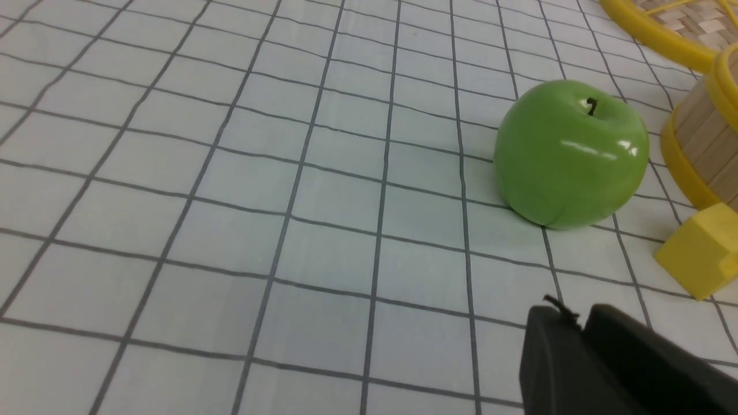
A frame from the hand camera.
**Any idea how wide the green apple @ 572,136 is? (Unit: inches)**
3.1 inches

